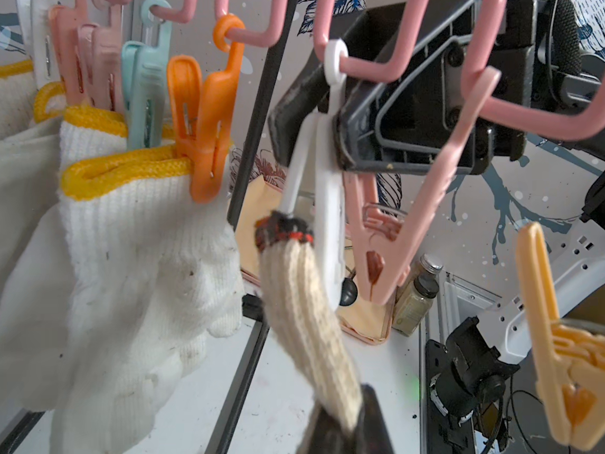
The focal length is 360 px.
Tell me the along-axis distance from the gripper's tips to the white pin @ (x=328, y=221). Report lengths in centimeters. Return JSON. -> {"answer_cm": 3.0}
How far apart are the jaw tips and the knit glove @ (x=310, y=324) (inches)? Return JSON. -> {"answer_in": 1.2}
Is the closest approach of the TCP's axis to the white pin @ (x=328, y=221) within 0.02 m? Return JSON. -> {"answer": false}
